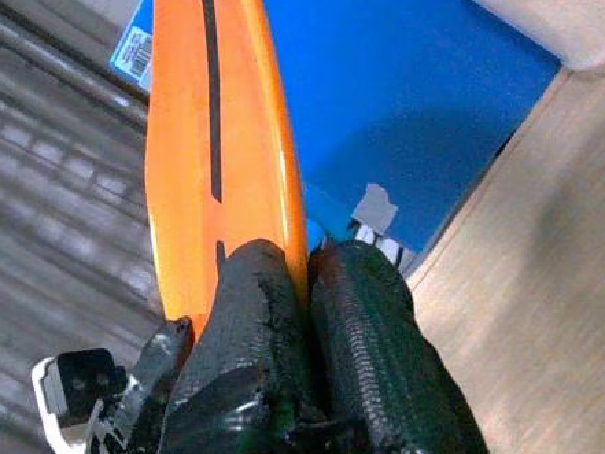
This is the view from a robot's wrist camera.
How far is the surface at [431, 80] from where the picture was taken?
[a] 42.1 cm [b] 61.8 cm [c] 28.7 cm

a

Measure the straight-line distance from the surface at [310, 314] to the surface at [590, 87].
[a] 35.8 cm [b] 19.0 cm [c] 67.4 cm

a

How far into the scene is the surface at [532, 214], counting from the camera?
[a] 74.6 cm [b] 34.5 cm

b

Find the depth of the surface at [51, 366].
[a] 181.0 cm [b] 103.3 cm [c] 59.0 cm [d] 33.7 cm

d

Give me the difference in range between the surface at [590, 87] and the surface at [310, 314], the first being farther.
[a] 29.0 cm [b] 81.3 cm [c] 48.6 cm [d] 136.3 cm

a

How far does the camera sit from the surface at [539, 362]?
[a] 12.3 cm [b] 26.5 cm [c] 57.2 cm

b

